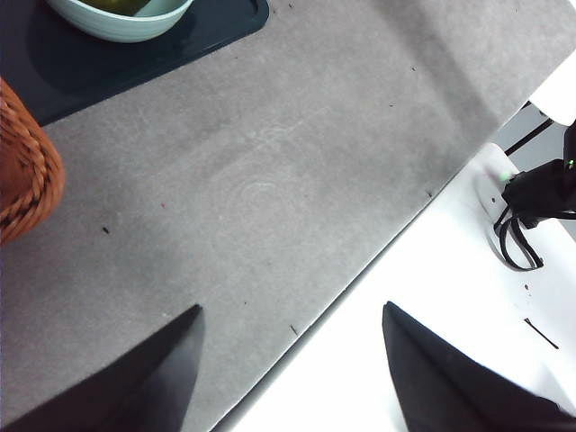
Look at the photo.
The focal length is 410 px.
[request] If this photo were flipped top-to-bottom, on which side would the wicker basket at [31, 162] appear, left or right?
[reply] Left.
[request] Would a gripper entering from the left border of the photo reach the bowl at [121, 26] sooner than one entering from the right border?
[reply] Yes.
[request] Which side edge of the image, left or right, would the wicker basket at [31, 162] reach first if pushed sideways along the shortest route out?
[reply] Left.
